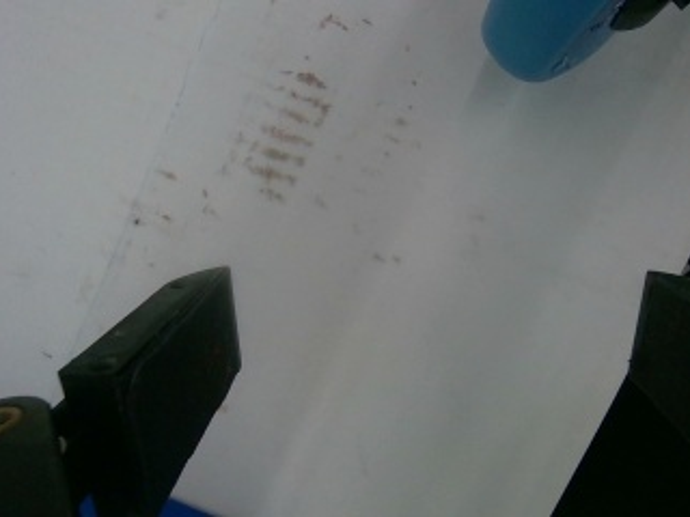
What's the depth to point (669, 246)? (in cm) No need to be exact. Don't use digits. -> Twenty-seven centimetres
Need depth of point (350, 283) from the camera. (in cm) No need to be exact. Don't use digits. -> Twenty-eight centimetres
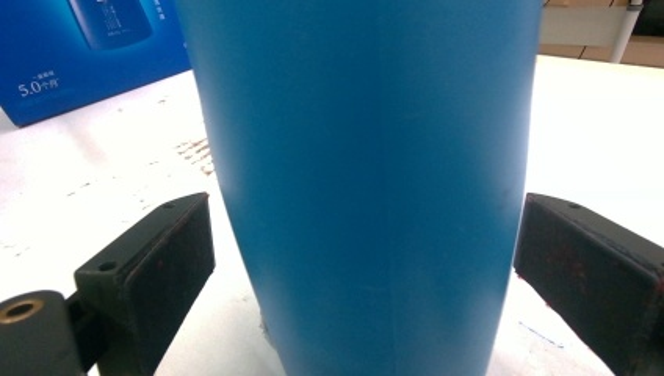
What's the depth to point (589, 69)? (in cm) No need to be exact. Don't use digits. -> Thirty centimetres
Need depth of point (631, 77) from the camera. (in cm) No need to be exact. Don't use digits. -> Twenty-eight centimetres
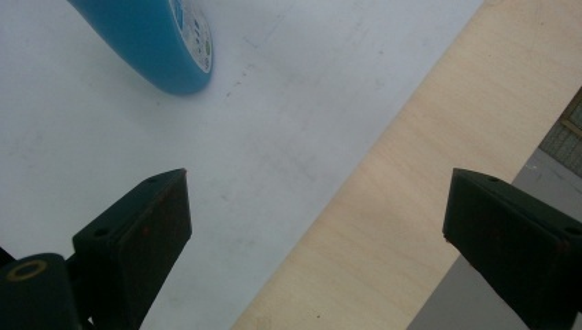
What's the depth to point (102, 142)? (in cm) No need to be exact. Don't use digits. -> Twenty-seven centimetres
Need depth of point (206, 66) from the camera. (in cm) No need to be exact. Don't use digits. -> Twenty-five centimetres
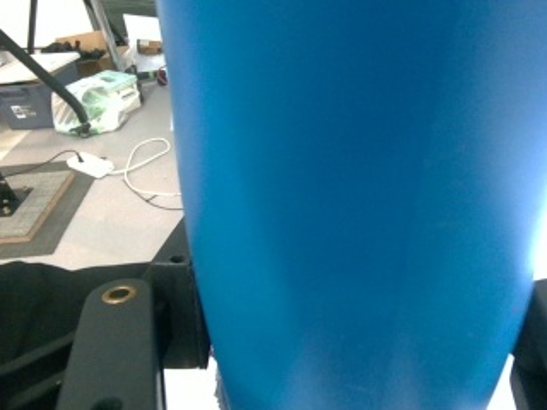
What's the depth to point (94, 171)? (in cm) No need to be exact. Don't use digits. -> One hundred ninety-four centimetres
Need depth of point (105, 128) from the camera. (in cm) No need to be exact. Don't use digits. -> Two hundred fifty centimetres
